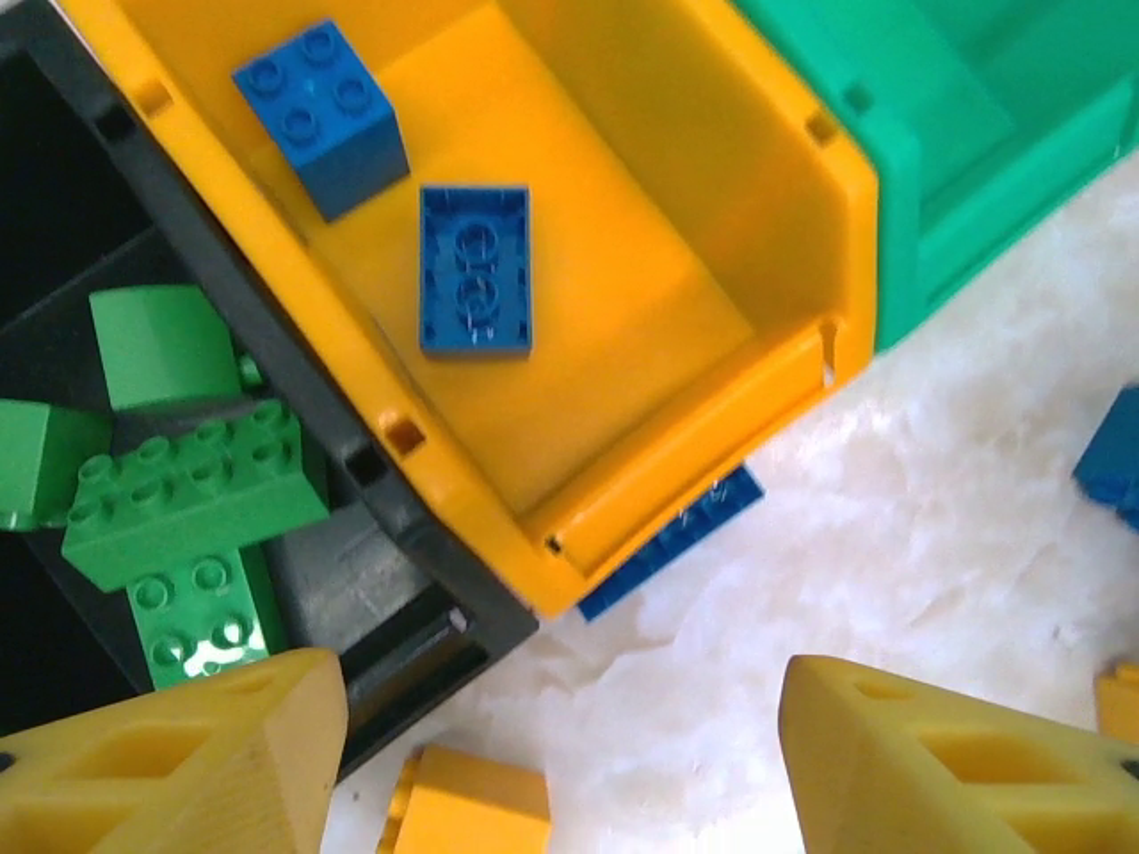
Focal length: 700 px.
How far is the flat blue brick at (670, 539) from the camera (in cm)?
20.5
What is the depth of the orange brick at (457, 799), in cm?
19.4
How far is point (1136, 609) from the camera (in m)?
0.234
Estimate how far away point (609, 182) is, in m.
0.229
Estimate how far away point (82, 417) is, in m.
0.194
